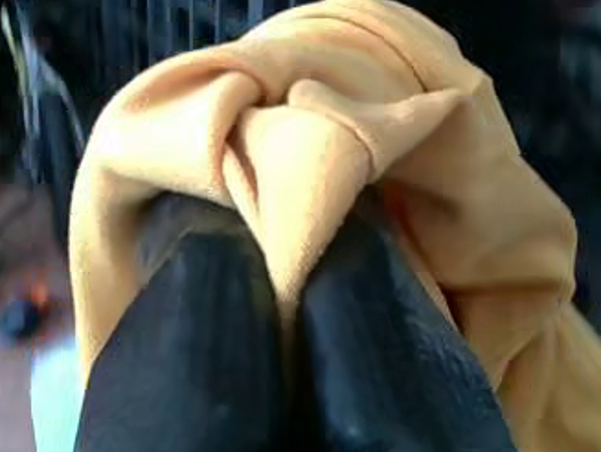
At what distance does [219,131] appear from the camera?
0.079 meters

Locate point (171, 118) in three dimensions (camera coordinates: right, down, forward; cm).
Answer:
(-1.5, -1.3, 8.5)

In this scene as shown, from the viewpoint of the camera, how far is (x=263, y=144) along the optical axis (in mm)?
77

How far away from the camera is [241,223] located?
7.7 cm

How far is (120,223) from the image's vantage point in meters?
0.095

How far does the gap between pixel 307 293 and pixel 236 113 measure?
2.5 cm

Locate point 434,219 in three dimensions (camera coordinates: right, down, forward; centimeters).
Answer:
(1.9, -0.1, 11.0)

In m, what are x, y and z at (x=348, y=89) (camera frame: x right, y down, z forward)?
(0.006, -0.018, 0.097)

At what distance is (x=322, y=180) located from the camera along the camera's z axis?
0.072 meters

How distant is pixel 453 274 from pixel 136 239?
4.7 centimetres

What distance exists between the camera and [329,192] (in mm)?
72

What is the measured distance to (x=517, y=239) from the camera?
0.115 metres

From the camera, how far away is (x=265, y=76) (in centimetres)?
8.7

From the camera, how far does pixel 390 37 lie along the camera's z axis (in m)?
0.110
